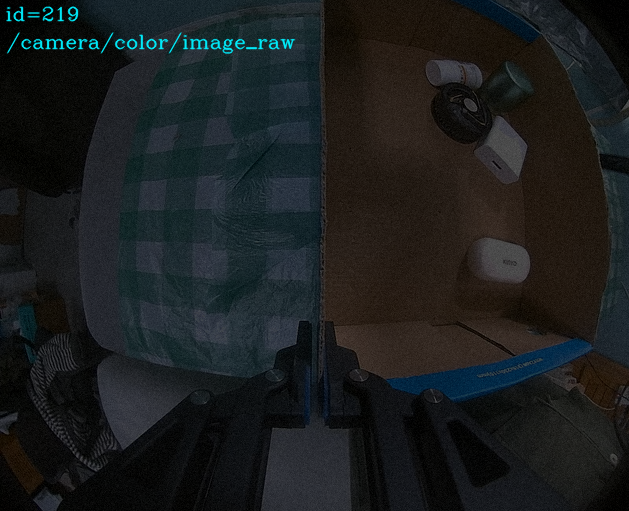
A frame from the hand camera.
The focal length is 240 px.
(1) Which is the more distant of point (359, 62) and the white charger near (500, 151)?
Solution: It would be point (359, 62).
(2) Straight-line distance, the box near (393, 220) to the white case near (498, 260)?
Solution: I get 10.1 centimetres.
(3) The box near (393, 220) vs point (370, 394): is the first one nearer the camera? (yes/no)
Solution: No
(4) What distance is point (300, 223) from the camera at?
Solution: Approximately 19.0 centimetres.
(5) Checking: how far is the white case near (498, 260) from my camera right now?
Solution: 16.1 centimetres, roughly.
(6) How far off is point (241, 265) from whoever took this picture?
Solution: 19.2 centimetres or so.
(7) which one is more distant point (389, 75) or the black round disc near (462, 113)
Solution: I think point (389, 75).
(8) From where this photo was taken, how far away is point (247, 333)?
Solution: Point (247, 333) sits about 19.4 centimetres away.
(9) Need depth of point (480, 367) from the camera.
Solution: Its depth is about 9.5 centimetres.
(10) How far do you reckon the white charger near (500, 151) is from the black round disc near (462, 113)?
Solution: About 4.9 centimetres apart.
